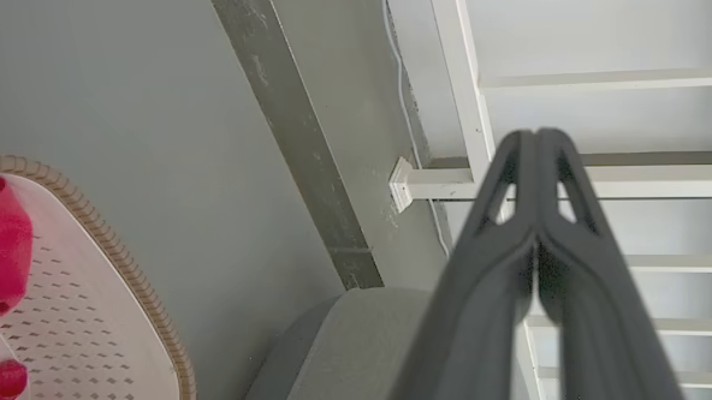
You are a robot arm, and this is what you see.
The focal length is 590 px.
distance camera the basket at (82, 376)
53.9 cm

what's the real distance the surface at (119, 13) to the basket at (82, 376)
32.6 cm

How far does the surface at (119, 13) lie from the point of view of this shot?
62.0 cm

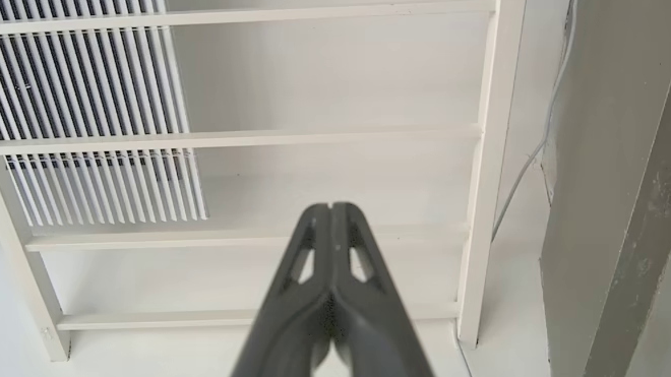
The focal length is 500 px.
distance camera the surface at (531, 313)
102.7 cm

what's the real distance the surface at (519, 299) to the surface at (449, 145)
34.4 cm

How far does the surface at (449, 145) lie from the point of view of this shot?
105.4 cm

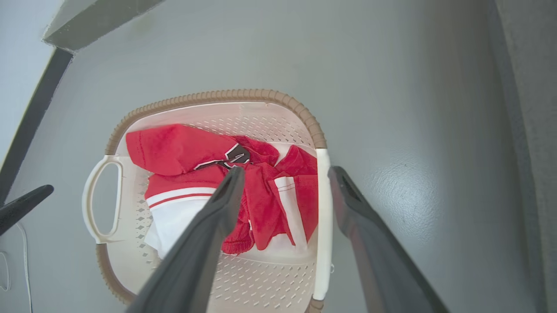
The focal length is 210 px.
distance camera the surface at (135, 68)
52.0 cm

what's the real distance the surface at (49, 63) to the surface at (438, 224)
102.8 cm

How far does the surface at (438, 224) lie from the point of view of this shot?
23.8 cm

